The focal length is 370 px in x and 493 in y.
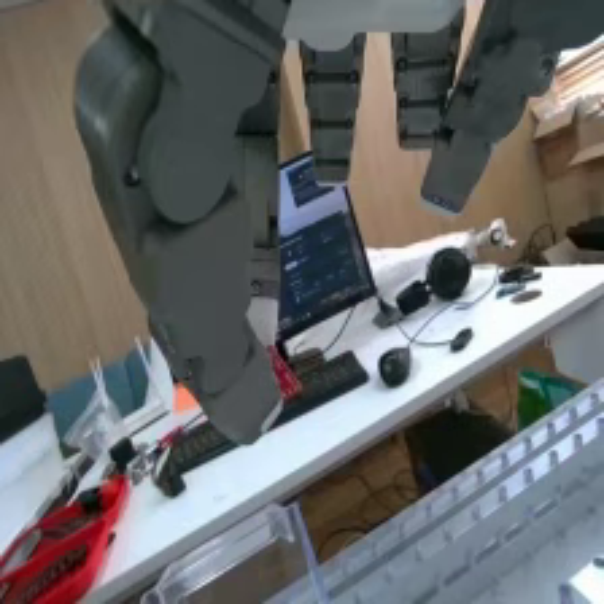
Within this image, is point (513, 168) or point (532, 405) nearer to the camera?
point (532, 405)

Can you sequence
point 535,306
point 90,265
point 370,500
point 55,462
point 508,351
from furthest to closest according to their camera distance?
1. point 90,265
2. point 370,500
3. point 55,462
4. point 535,306
5. point 508,351

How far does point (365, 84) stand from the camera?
264.3 centimetres

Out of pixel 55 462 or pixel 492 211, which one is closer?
pixel 55 462

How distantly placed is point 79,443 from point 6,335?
2040 mm

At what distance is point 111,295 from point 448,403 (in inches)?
87.39

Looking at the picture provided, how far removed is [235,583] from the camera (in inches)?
9.85

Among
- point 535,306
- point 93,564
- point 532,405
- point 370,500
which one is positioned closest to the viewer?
point 93,564

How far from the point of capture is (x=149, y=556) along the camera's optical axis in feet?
1.719

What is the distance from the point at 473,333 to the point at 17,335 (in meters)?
2.727

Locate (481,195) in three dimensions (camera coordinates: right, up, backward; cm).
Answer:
(141.9, 64.3, -297.5)

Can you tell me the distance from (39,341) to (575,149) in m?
3.999

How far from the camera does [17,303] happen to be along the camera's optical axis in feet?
7.709

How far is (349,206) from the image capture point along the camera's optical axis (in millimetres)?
975

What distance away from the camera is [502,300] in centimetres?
83.8

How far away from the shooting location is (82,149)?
2.397 m

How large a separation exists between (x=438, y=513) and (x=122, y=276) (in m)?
2.586

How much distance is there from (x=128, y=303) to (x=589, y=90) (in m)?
3.707

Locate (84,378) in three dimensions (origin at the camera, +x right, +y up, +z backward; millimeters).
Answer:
(-1361, -362, -2261)

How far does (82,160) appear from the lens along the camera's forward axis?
7.869ft

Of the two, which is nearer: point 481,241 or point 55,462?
point 55,462

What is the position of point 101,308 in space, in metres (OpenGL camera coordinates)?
(-1.372, -0.040, -2.462)

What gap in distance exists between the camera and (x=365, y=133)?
2.646 meters
